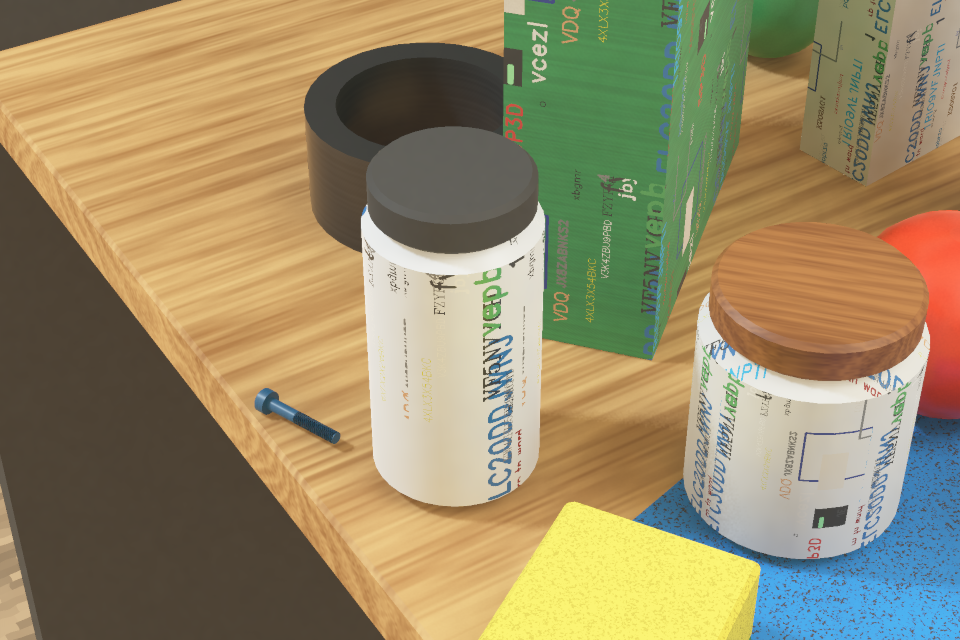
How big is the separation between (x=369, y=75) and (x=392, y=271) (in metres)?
0.235

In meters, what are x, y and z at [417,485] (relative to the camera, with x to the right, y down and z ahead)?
(-0.022, 0.058, 0.625)

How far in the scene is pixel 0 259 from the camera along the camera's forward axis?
104.9 centimetres

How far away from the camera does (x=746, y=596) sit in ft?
1.806

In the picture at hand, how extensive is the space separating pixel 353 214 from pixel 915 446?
0.249 m

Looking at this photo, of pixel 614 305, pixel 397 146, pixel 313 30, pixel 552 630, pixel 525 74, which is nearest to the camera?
pixel 552 630

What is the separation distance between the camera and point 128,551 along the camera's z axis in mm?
1234

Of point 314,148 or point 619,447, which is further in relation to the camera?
point 314,148

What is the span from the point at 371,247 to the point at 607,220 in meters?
0.123

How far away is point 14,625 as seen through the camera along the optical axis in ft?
5.776

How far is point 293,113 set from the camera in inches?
33.29

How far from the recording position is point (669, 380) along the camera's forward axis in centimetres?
69.1

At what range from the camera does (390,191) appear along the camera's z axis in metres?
0.566

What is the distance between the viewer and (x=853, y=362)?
0.557 metres

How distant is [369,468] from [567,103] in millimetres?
151

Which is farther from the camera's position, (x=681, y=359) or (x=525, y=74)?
(x=681, y=359)

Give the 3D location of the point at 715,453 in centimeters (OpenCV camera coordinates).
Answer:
(7.9, 4.5, 59.9)
